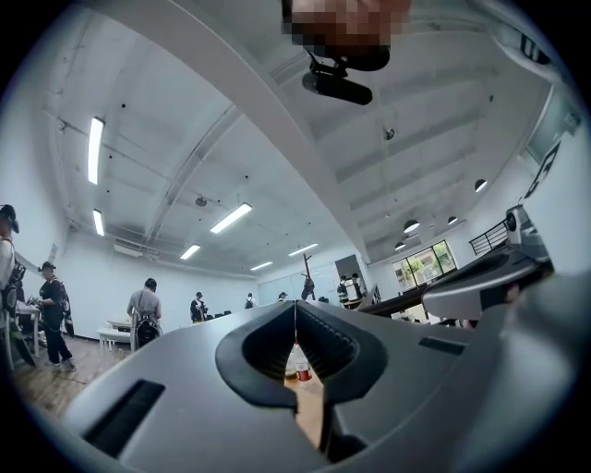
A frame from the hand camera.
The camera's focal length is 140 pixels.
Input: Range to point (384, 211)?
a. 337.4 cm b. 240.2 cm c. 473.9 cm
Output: c. 473.9 cm
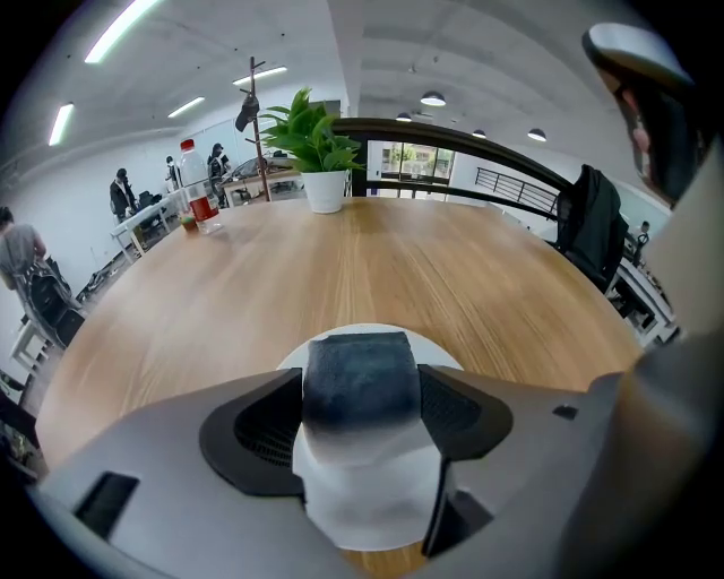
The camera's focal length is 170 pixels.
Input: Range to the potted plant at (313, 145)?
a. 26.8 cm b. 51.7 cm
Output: a. 26.8 cm
